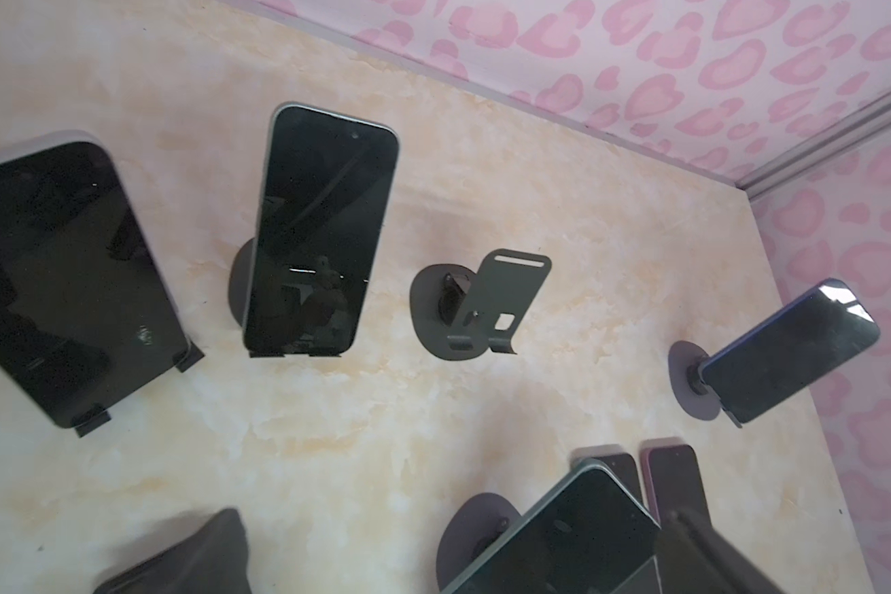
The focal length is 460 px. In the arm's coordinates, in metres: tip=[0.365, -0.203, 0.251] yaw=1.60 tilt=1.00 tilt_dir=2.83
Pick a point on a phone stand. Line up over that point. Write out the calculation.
Phone stand: at (466, 307)
Where the gripper would land: (266, 523)
Error right in the picture ≈ 0.107 m
Error up in the picture ≈ 0.130 m
Picture right, in the arm's axes = (cos(yaw), sin(yaw)) = (cos(1.60), sin(1.60)) = (-0.029, 1.000)
Picture up, in the arm's axes = (-sin(yaw), cos(yaw)) = (-1.000, -0.029)
Move = error right × picture right + error up × picture up = 0.107 × (-0.029, 1.000) + 0.130 × (-1.000, -0.029) = (-0.133, 0.103) m
New position = tip + move = (0.365, -0.203) + (-0.133, 0.103) = (0.232, -0.100) m
Distance to move = √((-0.133)² + 0.103²) = 0.168 m
Lined up before moving (within 0.02 m)? 0.168 ≥ 0.02, so no
